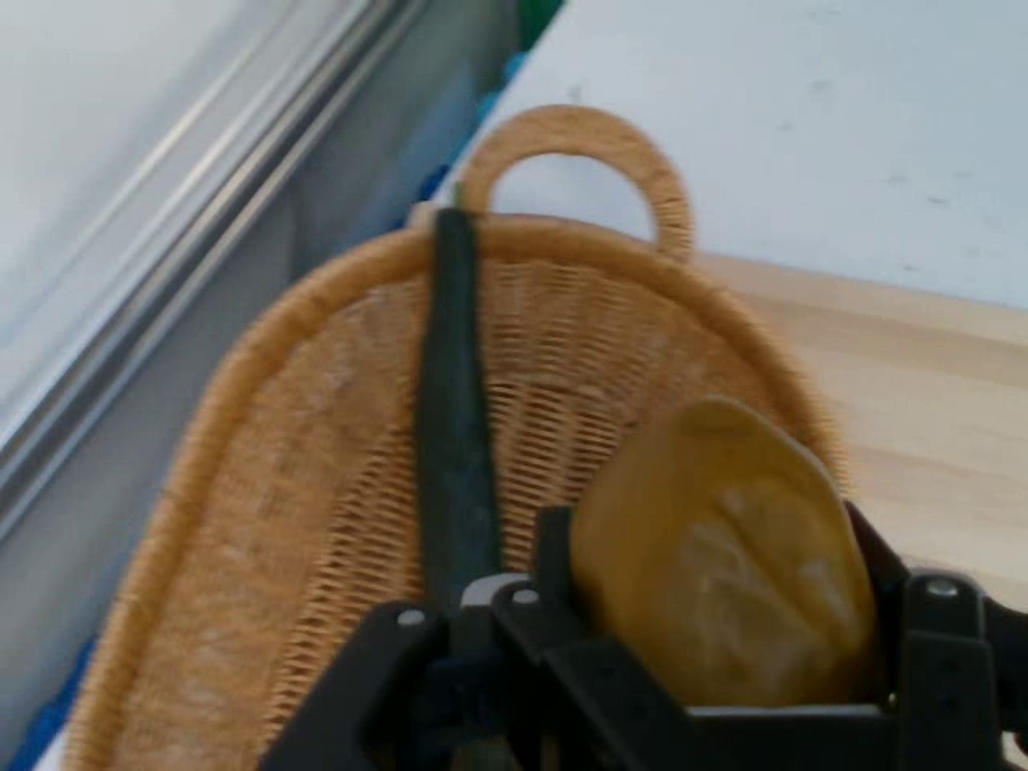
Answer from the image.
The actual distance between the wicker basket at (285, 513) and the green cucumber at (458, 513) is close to 3.7 inches.
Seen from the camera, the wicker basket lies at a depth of 17.1 inches.
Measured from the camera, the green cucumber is 15.1 inches away.
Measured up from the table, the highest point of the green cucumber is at 3.8 inches.
